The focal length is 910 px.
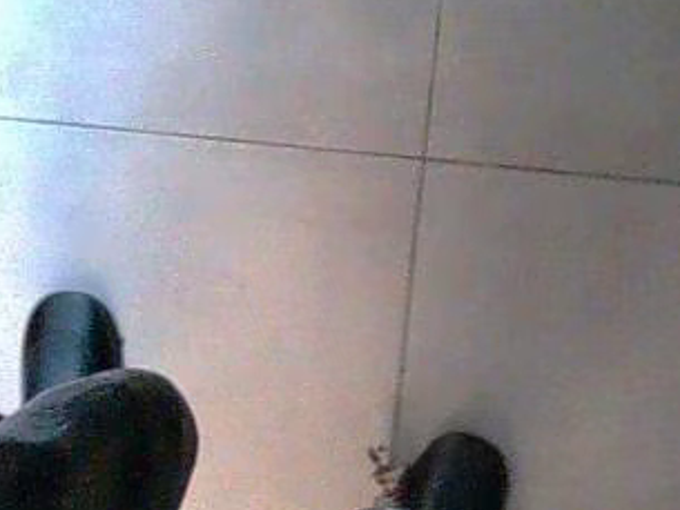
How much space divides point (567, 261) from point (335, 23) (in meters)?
0.243

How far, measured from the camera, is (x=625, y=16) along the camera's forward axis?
0.655 meters

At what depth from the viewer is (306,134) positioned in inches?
26.07

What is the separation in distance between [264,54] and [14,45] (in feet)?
0.620

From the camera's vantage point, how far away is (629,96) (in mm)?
646

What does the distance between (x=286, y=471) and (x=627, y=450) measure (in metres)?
0.242

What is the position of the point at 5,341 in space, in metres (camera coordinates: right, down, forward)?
(-0.243, 0.065, 0.665)

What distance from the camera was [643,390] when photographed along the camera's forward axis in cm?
61.7

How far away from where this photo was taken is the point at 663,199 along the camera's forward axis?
636 mm

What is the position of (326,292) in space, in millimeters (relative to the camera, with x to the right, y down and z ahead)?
(-9, 28, 645)

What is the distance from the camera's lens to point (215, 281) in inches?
25.74

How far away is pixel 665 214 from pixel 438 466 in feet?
0.797

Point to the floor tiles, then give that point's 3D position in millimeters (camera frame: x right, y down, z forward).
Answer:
(614, 65), at (200, -137, 650)

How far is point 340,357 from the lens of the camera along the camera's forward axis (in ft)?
2.091

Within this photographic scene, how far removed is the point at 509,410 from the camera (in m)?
0.621
